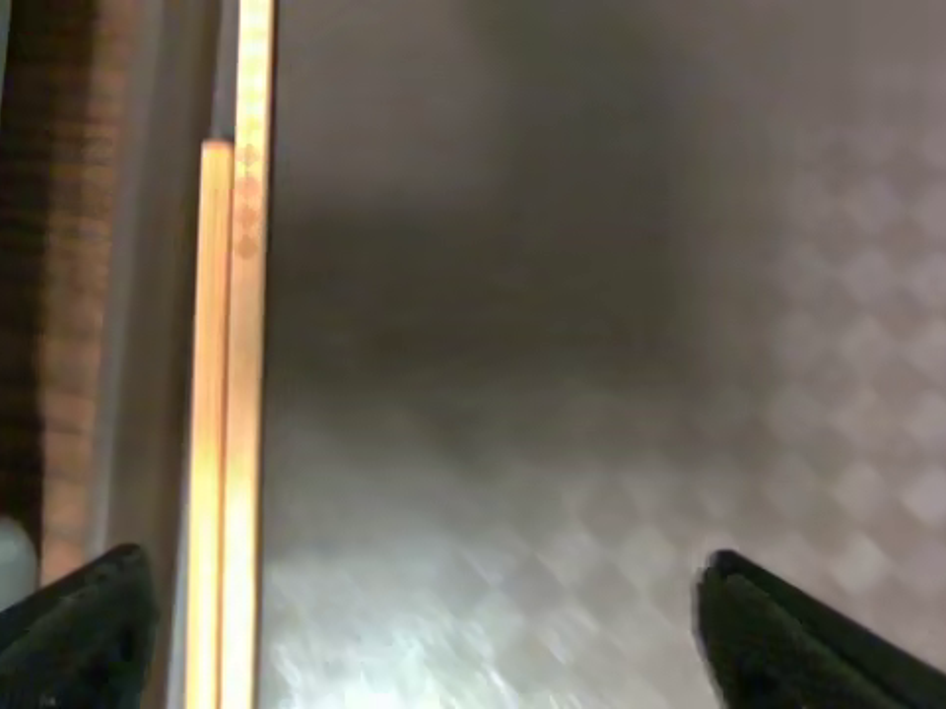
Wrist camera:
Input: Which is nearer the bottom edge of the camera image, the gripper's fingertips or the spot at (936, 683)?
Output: The spot at (936, 683) is nearer the bottom of the camera image than the gripper's fingertips.
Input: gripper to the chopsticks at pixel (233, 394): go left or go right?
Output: The answer is left.
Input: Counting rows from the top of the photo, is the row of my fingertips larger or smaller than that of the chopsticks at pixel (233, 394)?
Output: The row number is larger for the fingertips.
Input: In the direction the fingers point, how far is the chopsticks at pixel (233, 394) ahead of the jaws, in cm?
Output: Close to 5.8 cm.
